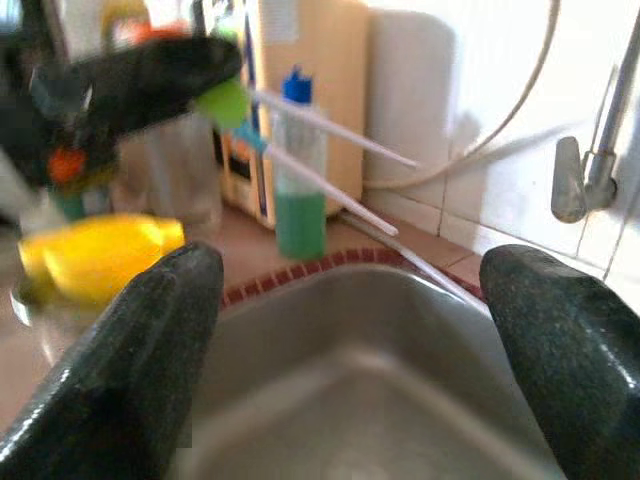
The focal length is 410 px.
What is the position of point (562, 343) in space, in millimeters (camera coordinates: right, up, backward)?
(42, -19, -69)

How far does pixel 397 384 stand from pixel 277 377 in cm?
14.6

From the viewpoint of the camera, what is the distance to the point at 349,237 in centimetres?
52.2

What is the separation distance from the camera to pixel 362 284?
0.483 m

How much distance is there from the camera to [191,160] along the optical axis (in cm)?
49.6

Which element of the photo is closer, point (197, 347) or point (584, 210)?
point (197, 347)

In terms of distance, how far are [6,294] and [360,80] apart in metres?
0.460

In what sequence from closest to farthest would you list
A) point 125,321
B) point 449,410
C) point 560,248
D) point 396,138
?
point 125,321 → point 560,248 → point 449,410 → point 396,138

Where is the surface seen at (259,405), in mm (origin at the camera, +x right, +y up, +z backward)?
(-68, -195, -460)

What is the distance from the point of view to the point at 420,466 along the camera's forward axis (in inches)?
16.12

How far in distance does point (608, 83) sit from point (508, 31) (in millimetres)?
118

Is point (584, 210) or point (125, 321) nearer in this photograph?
point (125, 321)

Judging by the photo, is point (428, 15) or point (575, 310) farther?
point (428, 15)

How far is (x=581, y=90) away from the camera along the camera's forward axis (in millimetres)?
349

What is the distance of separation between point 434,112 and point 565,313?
453 millimetres

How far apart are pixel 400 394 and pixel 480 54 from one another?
39.1 centimetres

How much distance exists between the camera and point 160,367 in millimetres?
63

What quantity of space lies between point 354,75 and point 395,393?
390 mm

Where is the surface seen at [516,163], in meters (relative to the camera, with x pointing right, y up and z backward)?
(0.203, 0.074, -0.413)

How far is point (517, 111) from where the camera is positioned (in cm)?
36.0

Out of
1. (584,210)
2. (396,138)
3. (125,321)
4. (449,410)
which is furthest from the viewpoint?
(396,138)

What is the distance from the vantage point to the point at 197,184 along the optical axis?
510 mm

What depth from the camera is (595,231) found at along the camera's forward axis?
0.369m
